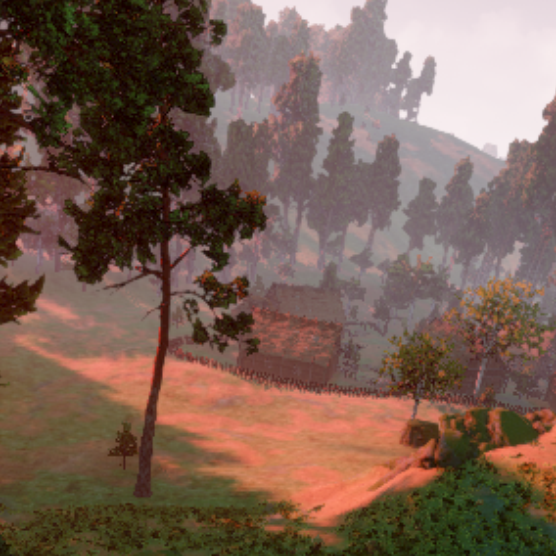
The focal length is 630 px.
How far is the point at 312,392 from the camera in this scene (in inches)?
2898

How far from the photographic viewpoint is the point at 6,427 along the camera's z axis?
5128cm

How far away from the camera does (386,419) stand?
6566 centimetres

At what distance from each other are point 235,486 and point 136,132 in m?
23.4

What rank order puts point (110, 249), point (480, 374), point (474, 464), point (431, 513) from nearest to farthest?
point (431, 513) < point (474, 464) < point (110, 249) < point (480, 374)

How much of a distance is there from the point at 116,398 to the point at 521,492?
144ft

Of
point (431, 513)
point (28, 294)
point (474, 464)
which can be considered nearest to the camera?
point (431, 513)

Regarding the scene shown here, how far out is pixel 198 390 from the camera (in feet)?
218

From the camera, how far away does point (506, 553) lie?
24.6m

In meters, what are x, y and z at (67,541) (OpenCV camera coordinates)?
(-10.86, 13.68, 30.80)

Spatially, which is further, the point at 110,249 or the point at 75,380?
the point at 75,380

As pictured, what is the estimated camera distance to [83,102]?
3258 centimetres

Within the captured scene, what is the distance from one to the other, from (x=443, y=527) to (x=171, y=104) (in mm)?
25989

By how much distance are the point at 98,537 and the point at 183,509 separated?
606 centimetres

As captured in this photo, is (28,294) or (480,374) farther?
(480,374)

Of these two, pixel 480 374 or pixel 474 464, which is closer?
pixel 474 464

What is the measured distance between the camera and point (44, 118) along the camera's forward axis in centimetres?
2557

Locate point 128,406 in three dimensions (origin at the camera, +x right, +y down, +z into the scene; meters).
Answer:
(-14.44, 12.84, 60.25)

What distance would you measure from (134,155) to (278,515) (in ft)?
68.3

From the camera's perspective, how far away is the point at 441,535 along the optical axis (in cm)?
2657

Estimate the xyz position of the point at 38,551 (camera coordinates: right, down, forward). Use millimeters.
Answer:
(-11806, 13530, 29344)

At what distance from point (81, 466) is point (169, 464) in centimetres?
632

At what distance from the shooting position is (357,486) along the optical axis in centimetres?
3801
